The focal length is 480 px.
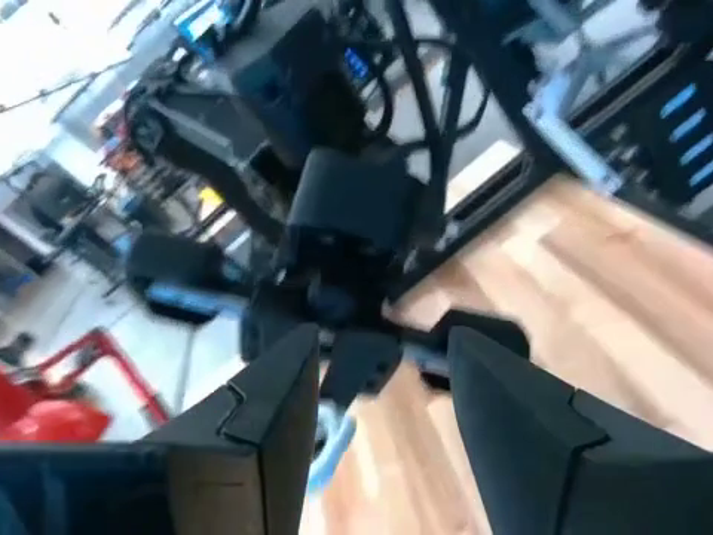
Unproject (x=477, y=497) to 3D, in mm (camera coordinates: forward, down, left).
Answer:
(442, 212, -112)

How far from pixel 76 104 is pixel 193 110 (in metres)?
5.384

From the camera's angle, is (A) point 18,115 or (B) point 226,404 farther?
(A) point 18,115

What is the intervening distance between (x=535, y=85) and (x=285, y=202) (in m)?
0.465

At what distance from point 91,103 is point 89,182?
83.2 cm

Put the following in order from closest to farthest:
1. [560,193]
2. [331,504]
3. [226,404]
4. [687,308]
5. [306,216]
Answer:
1. [226,404]
2. [306,216]
3. [687,308]
4. [331,504]
5. [560,193]

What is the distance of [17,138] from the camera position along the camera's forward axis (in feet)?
15.554

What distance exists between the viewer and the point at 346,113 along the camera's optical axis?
0.824ft

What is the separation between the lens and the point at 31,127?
474.5 centimetres

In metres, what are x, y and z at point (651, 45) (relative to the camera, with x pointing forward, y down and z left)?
(0.735, -0.338, -0.448)

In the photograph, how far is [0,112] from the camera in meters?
4.570

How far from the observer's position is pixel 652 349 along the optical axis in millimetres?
429

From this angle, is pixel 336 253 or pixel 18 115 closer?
pixel 336 253

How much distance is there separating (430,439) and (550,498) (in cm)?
48.5

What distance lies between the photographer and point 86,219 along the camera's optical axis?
5209mm

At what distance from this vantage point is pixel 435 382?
257 millimetres

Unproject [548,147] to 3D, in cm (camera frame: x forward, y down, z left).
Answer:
(65.8, -16.3, -26.1)

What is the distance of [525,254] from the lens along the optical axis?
2.037 feet

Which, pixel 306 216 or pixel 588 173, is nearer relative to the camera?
pixel 306 216

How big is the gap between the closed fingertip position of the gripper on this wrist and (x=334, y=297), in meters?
0.110

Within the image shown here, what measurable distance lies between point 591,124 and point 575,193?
5.02 inches

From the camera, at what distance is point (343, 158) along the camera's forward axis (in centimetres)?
18.7

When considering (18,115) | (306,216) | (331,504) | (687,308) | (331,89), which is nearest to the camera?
(306,216)

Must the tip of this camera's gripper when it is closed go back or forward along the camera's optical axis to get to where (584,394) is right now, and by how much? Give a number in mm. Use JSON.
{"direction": "back", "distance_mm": 36}

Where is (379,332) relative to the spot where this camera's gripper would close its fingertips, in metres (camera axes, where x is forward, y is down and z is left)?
(0.105, 0.008, -0.002)

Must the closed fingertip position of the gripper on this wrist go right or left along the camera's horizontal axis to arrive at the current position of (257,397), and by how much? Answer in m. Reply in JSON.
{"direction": "left", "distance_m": 0.023}

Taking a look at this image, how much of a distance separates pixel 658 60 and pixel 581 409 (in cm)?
79.8
